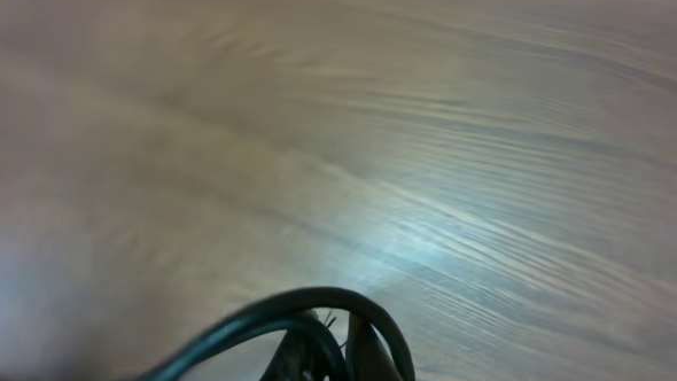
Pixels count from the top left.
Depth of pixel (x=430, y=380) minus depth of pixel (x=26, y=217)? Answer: -10.7 cm
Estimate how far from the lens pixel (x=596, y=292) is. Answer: 36.3 cm
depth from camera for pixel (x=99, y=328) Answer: 42.6 cm
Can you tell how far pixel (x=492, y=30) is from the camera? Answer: 44.2 cm
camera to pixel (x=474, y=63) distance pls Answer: 43.5 cm
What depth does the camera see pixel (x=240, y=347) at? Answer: 39.8 cm
